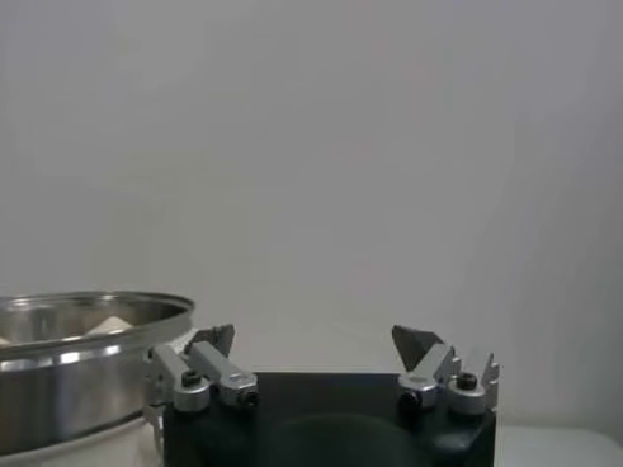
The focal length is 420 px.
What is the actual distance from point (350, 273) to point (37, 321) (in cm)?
43.3

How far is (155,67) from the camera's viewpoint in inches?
28.09

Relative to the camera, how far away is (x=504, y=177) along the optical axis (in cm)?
61.5

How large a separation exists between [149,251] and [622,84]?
0.762 meters

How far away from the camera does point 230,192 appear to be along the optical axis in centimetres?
68.7

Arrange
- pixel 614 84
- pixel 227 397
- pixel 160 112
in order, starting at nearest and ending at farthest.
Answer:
pixel 227 397
pixel 614 84
pixel 160 112

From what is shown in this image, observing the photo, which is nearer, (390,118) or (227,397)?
(227,397)

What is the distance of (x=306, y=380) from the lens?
16.6 cm

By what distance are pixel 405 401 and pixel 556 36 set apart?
65.2 cm

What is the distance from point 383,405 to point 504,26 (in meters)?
0.647

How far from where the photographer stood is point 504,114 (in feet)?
2.021

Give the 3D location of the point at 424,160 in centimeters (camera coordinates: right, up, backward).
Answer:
(17.0, 11.0, -63.5)

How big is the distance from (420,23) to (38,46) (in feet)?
2.251

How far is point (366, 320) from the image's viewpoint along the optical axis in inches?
25.49

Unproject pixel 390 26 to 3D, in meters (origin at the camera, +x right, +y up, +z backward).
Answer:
(0.121, 0.321, -0.646)

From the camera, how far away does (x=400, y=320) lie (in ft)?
2.090

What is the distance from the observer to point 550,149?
1.986 ft

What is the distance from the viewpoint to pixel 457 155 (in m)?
0.627

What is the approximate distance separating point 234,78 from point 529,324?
1.960 feet

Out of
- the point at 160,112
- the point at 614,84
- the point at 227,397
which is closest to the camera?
the point at 227,397

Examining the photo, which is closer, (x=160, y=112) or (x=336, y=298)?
(x=336, y=298)

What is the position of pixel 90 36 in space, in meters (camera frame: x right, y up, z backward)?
(-0.401, 0.358, -0.734)
